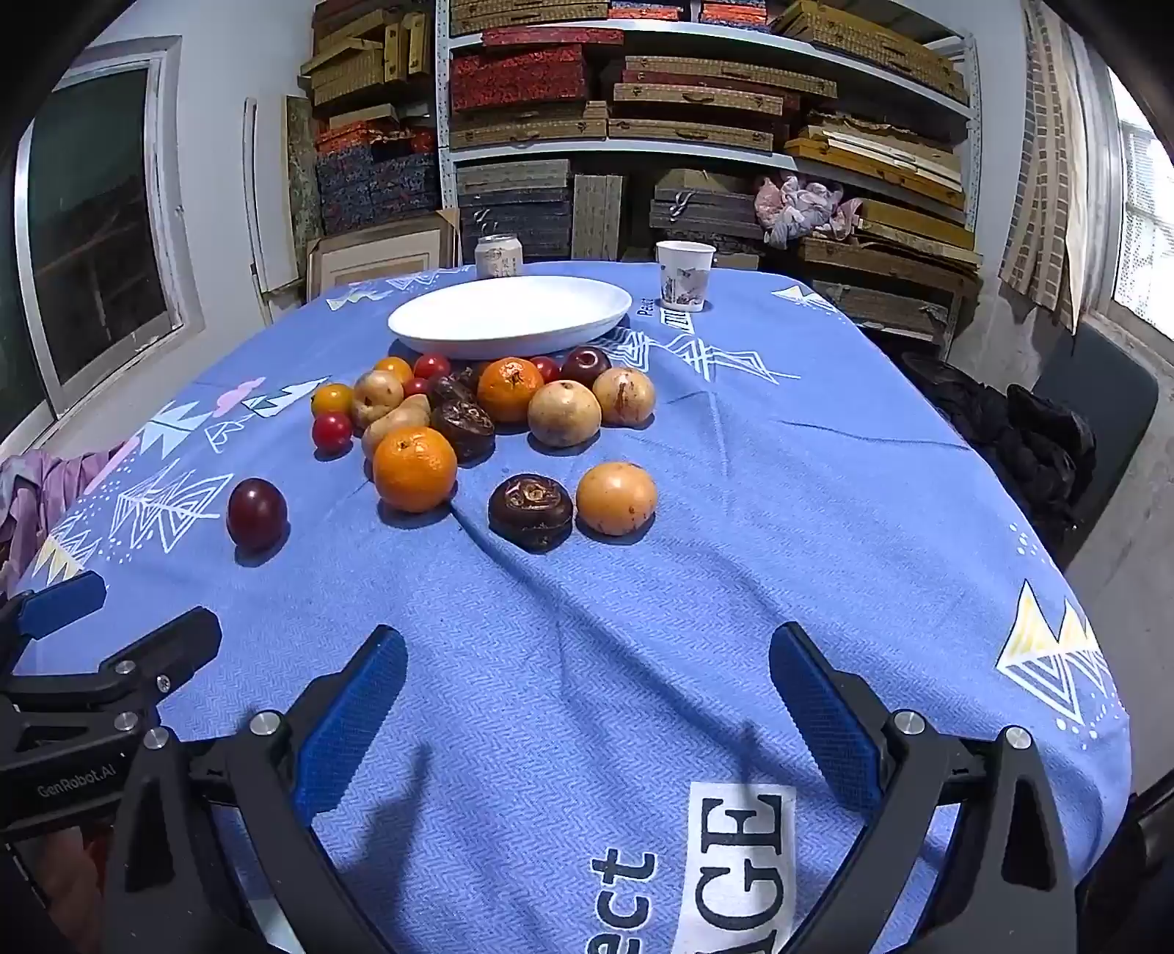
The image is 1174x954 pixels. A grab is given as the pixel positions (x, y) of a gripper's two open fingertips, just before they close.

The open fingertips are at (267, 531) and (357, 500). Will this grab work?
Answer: No

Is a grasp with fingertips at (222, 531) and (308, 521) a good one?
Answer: Yes

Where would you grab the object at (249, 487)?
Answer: [[222, 556], [304, 500]]

